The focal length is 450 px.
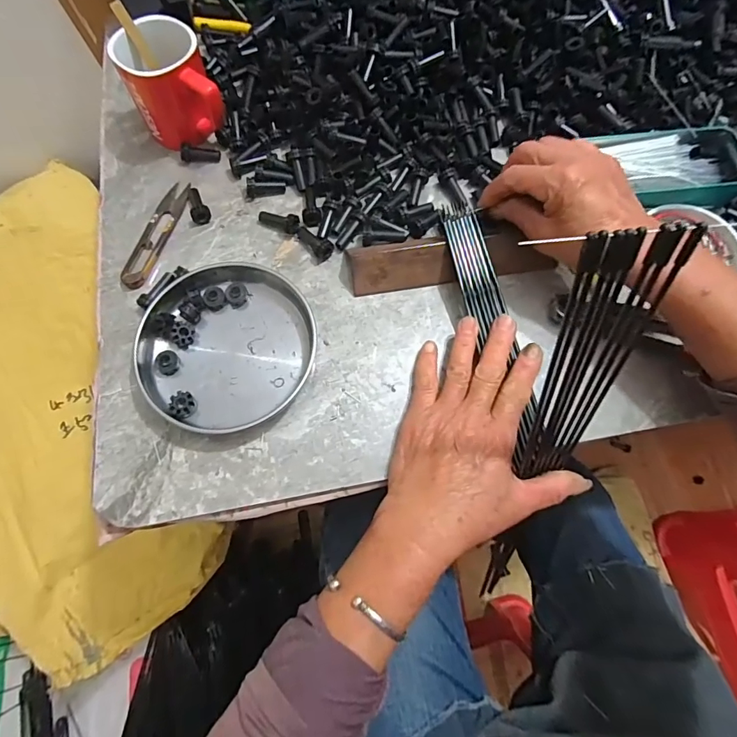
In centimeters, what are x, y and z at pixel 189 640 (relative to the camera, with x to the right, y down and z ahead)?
(-33.9, 50.1, 86.2)

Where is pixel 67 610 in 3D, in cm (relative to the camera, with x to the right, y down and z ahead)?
(-49.5, 38.9, 73.0)

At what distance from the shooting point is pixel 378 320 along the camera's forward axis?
387 mm

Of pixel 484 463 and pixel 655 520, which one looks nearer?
pixel 484 463

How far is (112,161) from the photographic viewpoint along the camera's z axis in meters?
0.429

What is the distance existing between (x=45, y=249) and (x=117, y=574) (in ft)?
1.807

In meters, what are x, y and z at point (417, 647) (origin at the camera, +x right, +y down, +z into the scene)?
(0.043, 0.270, 0.477)

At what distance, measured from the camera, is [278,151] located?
1.441 feet

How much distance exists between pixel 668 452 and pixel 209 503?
1.261 meters

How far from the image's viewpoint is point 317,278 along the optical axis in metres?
0.396

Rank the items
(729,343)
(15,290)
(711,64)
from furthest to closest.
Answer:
1. (15,290)
2. (711,64)
3. (729,343)

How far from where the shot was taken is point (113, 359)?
0.365m

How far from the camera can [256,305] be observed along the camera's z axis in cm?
38.6

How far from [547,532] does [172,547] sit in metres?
0.576

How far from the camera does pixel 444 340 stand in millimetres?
383

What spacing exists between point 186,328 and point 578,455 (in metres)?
1.142

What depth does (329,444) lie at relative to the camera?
35.3 centimetres

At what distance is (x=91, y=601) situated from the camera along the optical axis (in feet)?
2.448

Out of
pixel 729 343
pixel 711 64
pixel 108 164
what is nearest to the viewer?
pixel 729 343

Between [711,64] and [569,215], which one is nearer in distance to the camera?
[569,215]

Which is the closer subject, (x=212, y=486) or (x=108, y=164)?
(x=212, y=486)

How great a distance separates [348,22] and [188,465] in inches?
18.54

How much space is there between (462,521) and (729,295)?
0.227 metres
